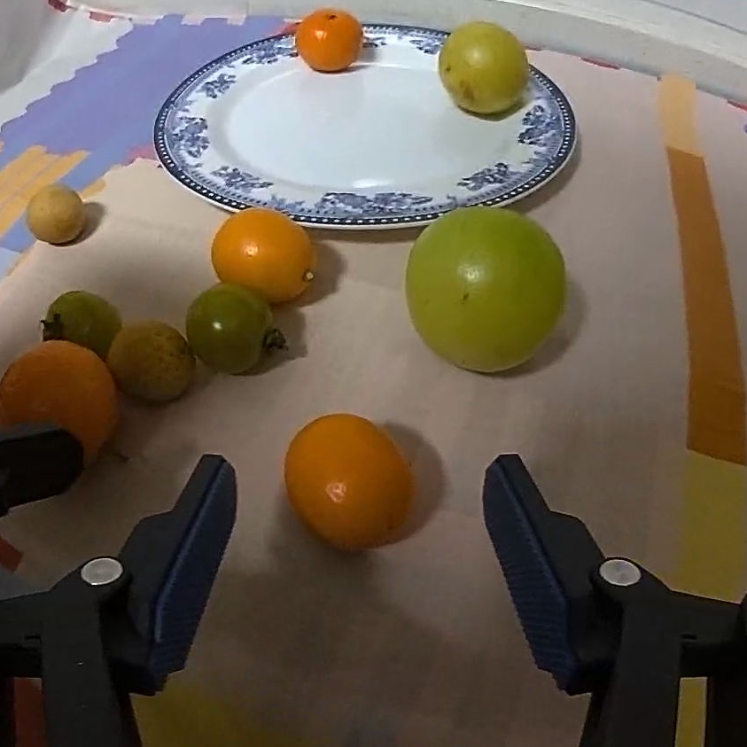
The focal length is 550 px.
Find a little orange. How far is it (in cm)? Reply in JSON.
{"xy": [349, 482], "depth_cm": 12.3}
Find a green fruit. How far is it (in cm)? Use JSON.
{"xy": [486, 286], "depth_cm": 14.3}
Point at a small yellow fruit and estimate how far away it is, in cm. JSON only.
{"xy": [53, 210], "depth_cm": 21.0}
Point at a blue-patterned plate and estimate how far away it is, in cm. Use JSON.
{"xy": [369, 146], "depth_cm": 25.4}
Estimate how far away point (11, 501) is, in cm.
9.9
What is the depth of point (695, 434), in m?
0.152
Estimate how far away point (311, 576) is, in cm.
13.2
